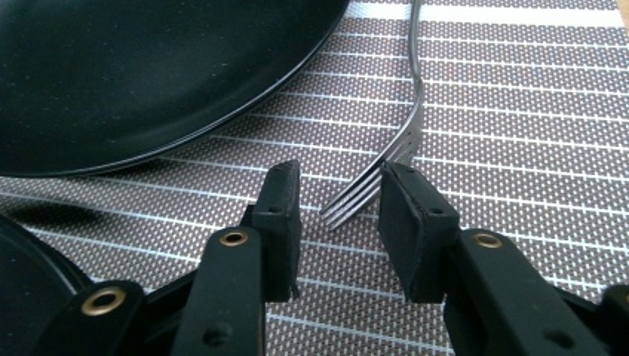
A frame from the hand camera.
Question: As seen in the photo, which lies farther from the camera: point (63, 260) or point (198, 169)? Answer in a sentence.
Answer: Point (198, 169) is the farther one.

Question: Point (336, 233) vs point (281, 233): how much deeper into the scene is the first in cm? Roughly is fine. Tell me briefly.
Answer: Just about 4 cm.

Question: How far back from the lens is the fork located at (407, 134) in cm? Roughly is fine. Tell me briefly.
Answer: 13 cm.

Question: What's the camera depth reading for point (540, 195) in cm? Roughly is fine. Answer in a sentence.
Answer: It's about 11 cm away.

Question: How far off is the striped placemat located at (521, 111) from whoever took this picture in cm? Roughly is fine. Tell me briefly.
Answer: 13 cm from the camera.

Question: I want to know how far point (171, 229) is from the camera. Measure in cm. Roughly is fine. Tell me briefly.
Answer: Roughly 12 cm from the viewpoint.

